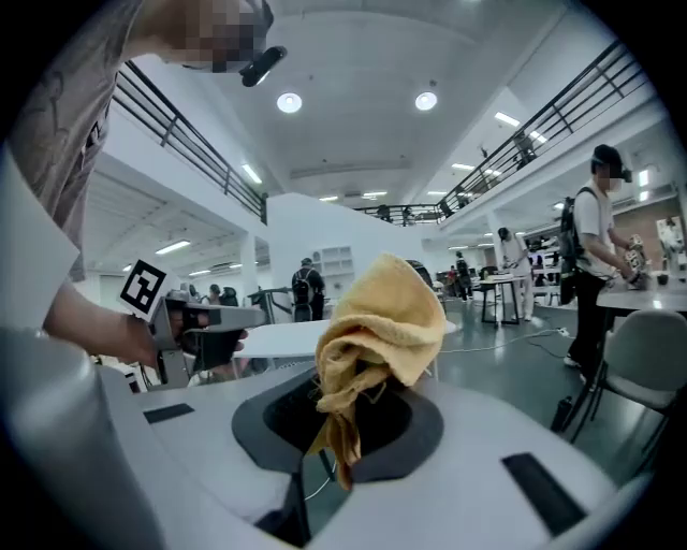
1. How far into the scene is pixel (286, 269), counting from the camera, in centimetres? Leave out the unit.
395
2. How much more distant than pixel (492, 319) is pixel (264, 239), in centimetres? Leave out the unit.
148
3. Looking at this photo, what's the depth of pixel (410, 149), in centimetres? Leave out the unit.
502
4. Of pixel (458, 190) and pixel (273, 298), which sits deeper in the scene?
pixel (458, 190)
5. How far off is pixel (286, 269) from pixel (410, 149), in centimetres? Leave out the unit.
633
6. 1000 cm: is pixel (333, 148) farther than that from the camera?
No
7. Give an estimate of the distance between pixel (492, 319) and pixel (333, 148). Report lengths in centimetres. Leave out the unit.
698
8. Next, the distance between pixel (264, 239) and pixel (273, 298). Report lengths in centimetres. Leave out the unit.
196
